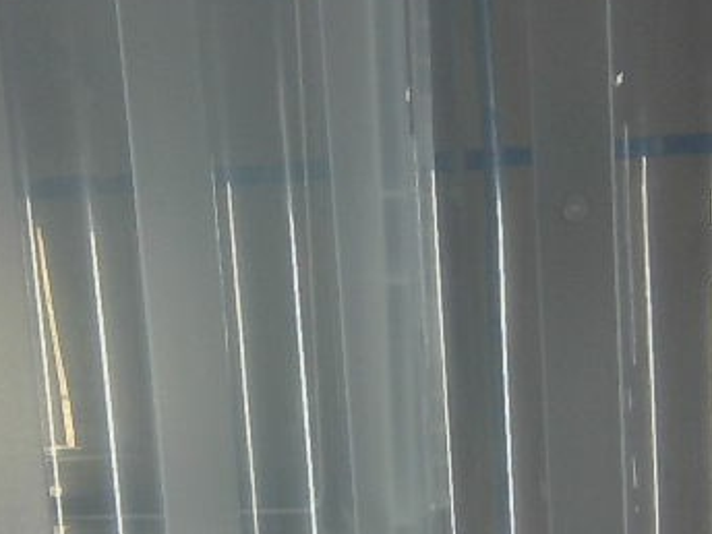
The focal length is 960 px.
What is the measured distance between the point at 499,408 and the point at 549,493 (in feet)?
0.167

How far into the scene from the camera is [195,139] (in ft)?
1.515

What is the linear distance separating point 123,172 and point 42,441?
143 millimetres

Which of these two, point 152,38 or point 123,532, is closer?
point 152,38

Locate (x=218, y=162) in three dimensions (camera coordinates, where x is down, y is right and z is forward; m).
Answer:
(-0.050, -0.066, 0.463)

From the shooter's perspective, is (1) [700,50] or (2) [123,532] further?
(2) [123,532]

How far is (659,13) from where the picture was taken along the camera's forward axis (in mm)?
456

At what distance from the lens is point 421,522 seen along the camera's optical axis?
489 millimetres

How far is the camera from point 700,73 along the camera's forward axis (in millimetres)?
459

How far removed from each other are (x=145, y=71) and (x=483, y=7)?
0.535ft

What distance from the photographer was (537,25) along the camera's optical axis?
1.503ft

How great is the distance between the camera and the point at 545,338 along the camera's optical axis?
1.566 feet

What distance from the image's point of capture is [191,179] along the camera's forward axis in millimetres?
464

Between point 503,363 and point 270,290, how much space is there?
12.2cm

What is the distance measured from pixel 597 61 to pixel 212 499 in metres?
0.287

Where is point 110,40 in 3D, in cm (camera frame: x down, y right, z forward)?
(-10.7, -11.6, 45.7)

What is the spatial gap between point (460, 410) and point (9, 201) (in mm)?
245

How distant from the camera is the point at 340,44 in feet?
1.506

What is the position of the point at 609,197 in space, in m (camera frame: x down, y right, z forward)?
(-0.034, 0.123, 0.468)

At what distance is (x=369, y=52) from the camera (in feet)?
1.510
